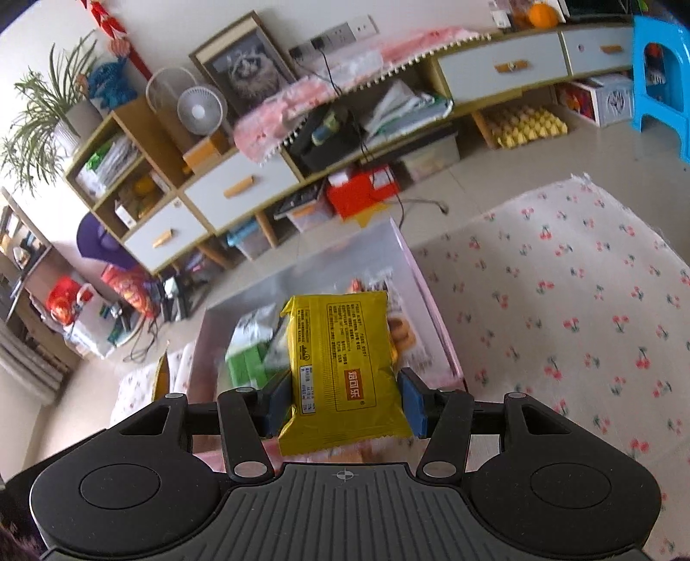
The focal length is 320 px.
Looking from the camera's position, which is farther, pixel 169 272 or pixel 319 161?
pixel 169 272

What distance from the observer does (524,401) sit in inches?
3.09

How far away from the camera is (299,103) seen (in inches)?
32.34

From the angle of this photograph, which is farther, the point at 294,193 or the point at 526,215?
the point at 294,193

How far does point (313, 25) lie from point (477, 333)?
45.72 inches

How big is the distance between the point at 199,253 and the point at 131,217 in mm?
331

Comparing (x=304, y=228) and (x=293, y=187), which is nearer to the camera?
(x=293, y=187)

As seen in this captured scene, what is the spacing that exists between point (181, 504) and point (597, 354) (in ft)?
0.834

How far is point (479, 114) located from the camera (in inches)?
33.98

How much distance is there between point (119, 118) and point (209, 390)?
39.55 inches

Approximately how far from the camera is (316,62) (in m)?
0.898

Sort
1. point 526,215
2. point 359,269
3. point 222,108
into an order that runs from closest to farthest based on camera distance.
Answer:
point 526,215 < point 359,269 < point 222,108

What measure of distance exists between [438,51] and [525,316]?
33.88 inches

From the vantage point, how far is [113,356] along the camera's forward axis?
4.814 ft

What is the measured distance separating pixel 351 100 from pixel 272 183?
38.1 cm

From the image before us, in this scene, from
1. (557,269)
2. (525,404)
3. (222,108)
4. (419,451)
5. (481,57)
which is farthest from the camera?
(222,108)

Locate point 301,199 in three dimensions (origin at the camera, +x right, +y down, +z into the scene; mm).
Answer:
(-151, -334, 1051)

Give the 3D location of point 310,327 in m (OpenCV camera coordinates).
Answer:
(-0.016, 0.013, 0.138)

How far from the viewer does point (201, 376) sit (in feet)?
1.033

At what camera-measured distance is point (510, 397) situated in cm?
8.3

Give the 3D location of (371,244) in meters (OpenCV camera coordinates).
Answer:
(0.027, -0.058, 0.344)

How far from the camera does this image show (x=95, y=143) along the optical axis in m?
0.796

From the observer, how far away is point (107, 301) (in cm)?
148.8
